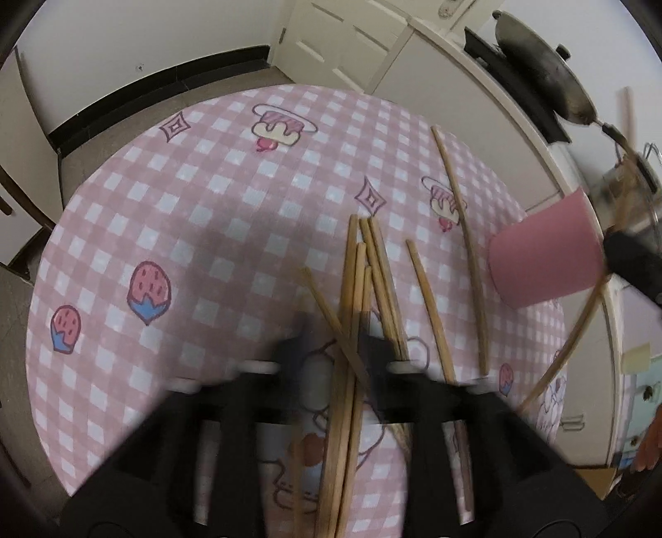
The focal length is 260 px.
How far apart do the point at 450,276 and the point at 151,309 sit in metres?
0.198

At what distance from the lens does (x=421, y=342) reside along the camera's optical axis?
15.3 centimetres

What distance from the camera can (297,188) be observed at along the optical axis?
159 mm

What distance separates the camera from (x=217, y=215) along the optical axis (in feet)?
0.440

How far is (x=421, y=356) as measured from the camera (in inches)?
5.90

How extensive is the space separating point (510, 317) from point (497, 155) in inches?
11.85

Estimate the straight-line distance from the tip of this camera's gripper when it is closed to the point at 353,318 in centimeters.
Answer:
1.5

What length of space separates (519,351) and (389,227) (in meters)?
0.184

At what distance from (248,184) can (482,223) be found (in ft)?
0.694

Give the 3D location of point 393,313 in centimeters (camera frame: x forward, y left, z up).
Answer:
(14.9, -3.6, -3.5)

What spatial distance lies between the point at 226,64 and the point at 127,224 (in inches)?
60.59

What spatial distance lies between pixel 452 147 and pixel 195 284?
27.8 centimetres

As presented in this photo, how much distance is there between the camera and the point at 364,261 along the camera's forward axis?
154mm

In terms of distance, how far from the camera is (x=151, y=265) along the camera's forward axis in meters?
0.111

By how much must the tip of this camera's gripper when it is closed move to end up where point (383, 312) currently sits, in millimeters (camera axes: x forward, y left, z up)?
(17, -30, 1)

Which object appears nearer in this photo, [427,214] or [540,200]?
[427,214]

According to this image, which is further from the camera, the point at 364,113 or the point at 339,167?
the point at 364,113

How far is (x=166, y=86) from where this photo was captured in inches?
36.27

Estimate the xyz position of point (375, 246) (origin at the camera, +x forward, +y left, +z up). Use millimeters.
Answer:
(159, -26, 5)

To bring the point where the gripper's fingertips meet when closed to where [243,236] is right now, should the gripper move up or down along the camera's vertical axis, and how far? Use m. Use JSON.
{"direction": "up", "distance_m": 0.045}

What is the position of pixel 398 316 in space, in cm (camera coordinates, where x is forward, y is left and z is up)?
(14.9, -4.0, -3.7)

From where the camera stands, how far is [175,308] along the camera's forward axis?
0.110m

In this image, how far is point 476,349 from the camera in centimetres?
16.9

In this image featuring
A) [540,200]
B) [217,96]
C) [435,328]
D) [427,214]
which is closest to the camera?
[435,328]

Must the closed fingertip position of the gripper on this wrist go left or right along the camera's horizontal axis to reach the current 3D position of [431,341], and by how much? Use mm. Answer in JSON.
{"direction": "right", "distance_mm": 66}

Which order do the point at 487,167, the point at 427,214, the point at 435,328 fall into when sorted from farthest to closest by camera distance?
the point at 487,167 > the point at 427,214 > the point at 435,328
